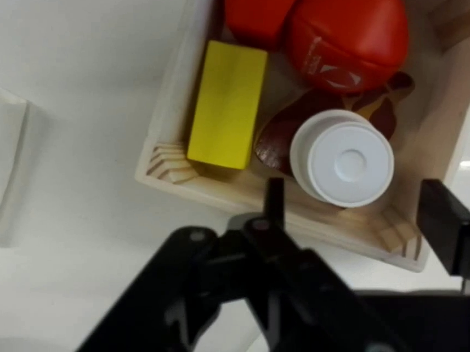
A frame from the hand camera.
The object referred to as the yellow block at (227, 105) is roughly 6.1 centimetres long.
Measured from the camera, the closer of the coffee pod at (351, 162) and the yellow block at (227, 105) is the coffee pod.
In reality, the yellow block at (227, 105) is 3.1 centimetres wide.
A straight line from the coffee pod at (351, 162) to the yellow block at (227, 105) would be 6.9 centimetres long.
